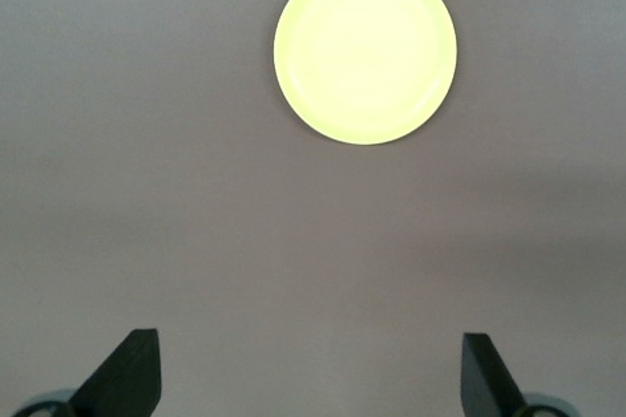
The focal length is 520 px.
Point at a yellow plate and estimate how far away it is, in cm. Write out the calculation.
Location: (367, 52)
Edge pixels: (274, 51), (456, 51)
Size in the image = 456 − 274 = 182 px
Real size ≈ 18.4 cm
Depth = focal length × real size / size in the image = 520 × 18.4 / 182 = 52.6 cm
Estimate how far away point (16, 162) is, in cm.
56.4
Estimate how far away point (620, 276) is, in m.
0.581
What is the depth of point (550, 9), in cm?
52.2
